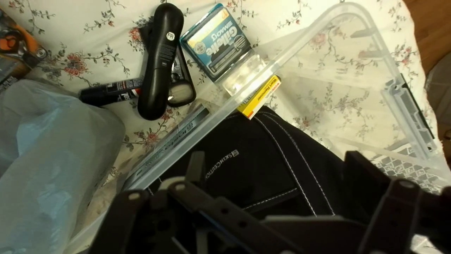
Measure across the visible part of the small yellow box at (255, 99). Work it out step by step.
True size: about 9.3 cm
Endpoints: (242, 114), (277, 75)
Size in the image = sqrt((277 - 242)^2 + (114 - 75)^2) = 52 px
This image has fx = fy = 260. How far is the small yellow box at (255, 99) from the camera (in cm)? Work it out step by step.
Distance = focal length * true size / size in the image = 260 * 9.3 / 52 = 46.5 cm
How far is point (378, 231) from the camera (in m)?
0.079
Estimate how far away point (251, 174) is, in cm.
39.9
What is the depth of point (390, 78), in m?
0.330
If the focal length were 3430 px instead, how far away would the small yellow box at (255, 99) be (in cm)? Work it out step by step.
Distance = focal length * true size / size in the image = 3430 * 9.3 / 52 = 613.4 cm
